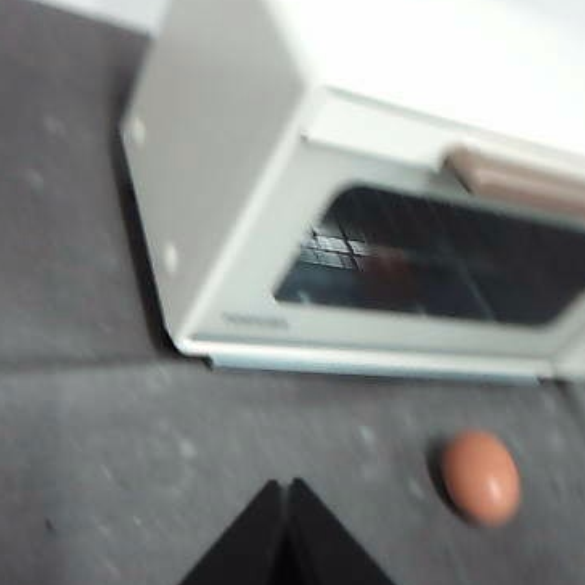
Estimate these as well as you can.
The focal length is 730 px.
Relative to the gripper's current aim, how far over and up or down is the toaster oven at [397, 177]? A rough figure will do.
Right by 52 millimetres and up by 14 millimetres.

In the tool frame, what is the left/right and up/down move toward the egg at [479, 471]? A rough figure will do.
Right by 117 millimetres and down by 171 millimetres.

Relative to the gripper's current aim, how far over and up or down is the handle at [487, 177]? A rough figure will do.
Right by 90 millimetres and up by 17 millimetres.

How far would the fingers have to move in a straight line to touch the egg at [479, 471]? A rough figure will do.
Around 351 millimetres.

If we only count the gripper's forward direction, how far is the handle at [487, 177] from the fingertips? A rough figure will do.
Around 228 millimetres.

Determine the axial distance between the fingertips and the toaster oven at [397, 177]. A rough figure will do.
Around 250 millimetres.

